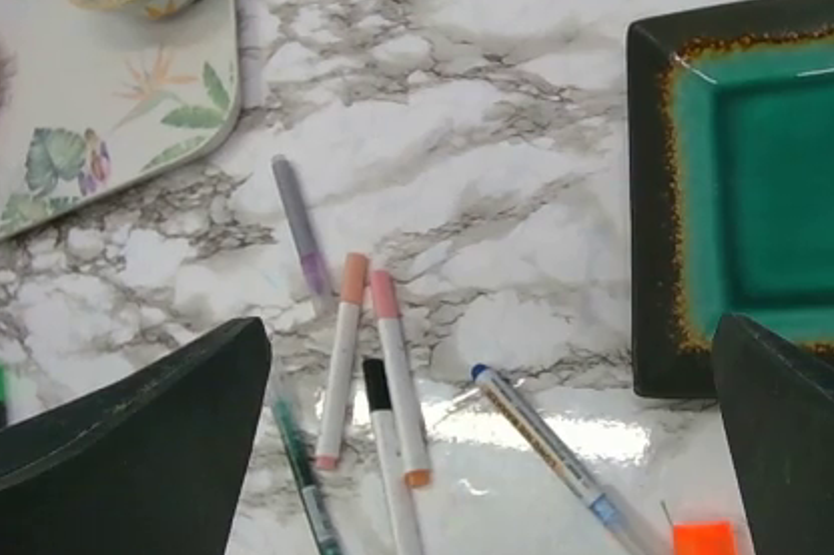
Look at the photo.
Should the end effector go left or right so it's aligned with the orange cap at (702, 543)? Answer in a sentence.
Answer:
Pretty sure it's right.
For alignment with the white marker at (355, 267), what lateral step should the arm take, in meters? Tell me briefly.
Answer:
Close to 0.088 meters left.
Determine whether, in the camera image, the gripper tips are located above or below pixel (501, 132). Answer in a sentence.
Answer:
The gripper tips appear below pixel (501, 132) in the camera image.
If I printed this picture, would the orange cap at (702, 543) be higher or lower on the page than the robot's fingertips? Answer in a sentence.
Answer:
In the picture, the orange cap at (702, 543) appears lower than the robot's fingertips.
